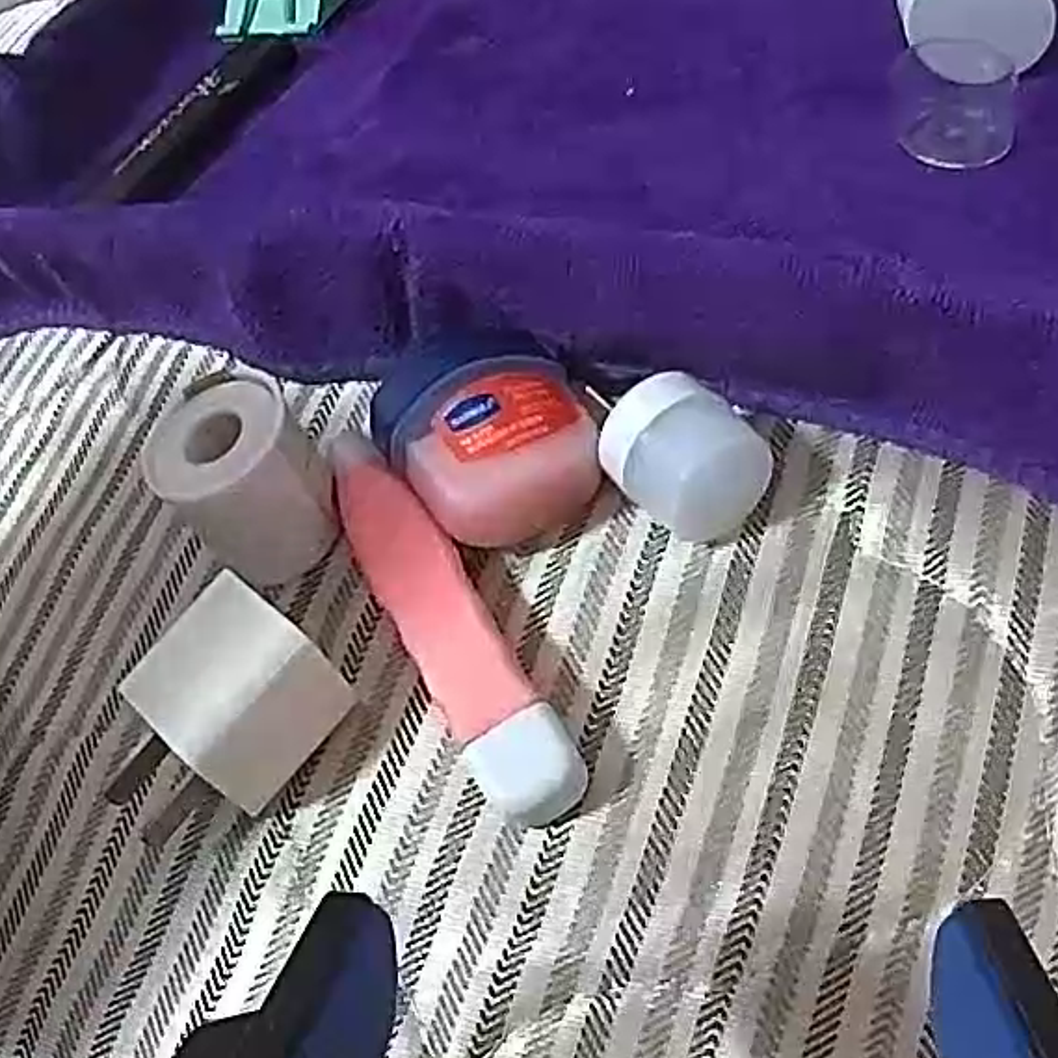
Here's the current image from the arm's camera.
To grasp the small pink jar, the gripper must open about 35 mm.
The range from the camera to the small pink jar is 192 mm.
